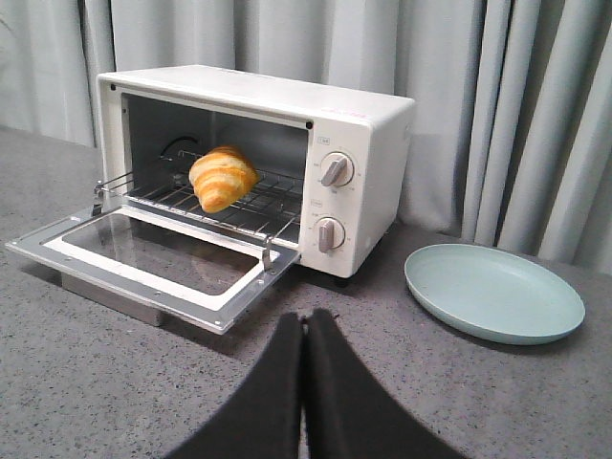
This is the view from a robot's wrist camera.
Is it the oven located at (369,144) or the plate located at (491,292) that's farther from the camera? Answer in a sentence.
Comparing the plate located at (491,292) and the oven located at (369,144), the more distant object is the plate.

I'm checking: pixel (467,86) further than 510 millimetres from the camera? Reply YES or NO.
YES

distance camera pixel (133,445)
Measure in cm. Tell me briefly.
The depth of pixel (133,445) is 35.3 centimetres.

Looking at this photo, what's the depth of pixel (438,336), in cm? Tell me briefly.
The range from the camera to pixel (438,336) is 50.6 centimetres.

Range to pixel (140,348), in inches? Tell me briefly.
In camera coordinates, pixel (140,348) has a depth of 17.5 inches.

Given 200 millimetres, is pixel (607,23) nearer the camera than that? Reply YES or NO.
NO

